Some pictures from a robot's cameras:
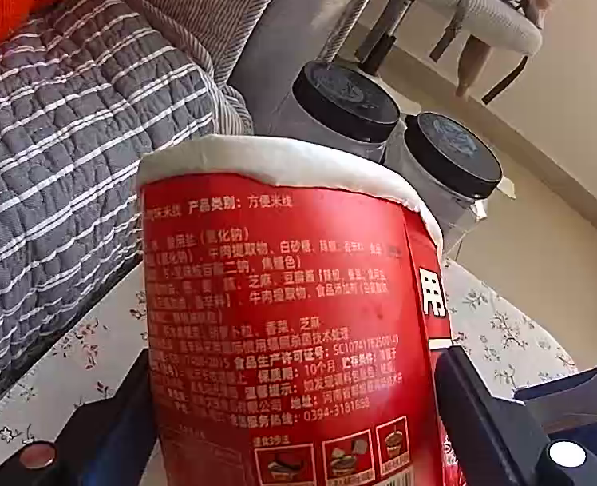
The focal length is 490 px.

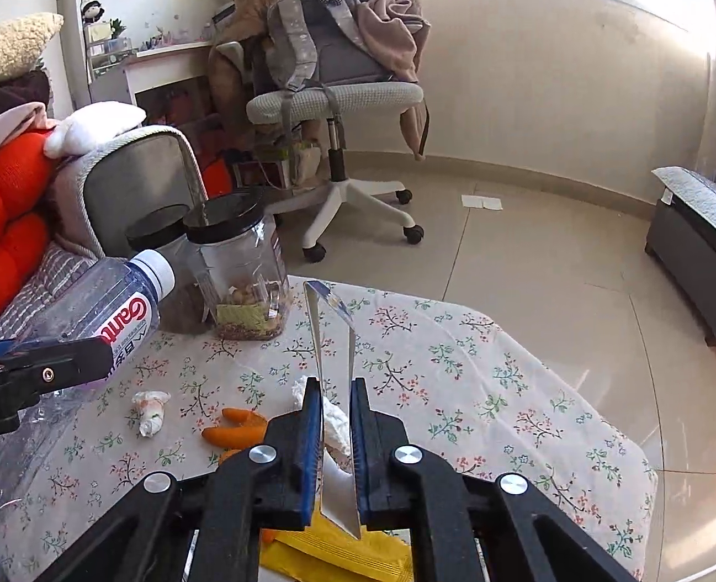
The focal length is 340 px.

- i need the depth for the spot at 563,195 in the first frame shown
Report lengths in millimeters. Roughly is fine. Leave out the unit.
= 1679
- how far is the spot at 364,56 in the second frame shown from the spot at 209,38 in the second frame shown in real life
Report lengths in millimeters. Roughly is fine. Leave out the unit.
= 959
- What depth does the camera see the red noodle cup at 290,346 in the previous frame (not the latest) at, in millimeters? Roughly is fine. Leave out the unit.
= 90
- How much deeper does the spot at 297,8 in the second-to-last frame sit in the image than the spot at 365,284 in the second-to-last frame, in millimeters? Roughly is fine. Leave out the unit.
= 280
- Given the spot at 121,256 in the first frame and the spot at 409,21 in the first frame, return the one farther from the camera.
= spot at 409,21 in the first frame
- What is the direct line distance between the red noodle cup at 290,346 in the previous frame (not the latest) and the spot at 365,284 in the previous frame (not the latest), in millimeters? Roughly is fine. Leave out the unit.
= 20
